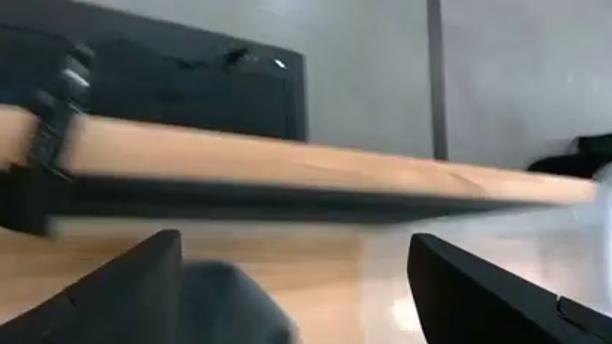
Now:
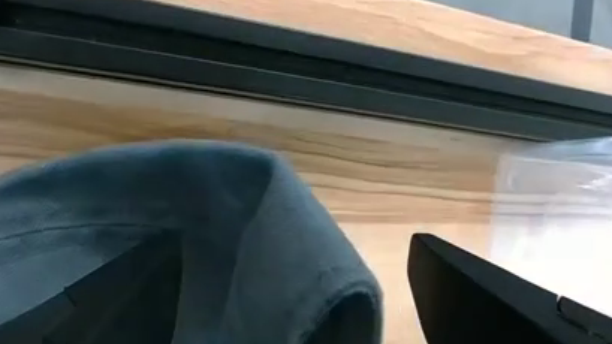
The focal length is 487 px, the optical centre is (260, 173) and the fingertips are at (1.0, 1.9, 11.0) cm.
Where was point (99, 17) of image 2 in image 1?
[126, 190]
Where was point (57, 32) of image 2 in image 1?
[100, 201]
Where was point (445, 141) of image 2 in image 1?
[325, 231]
